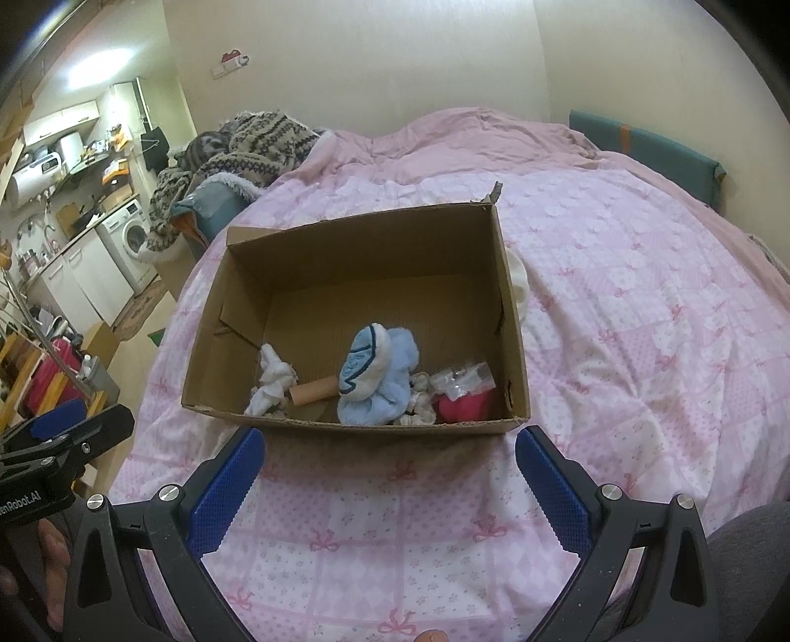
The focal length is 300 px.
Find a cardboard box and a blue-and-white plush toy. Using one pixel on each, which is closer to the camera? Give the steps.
Cardboard box: pixel (429, 270), depth ≈ 32.7 cm
Blue-and-white plush toy: pixel (382, 357), depth ≈ 22.9 cm
Compare the depths: 22.9 < 32.7
Closer to the camera: blue-and-white plush toy
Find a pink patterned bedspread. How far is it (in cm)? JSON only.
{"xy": [355, 565], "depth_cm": 18.3}
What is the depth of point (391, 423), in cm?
24.8
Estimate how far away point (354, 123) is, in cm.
133.1
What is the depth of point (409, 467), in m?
0.24
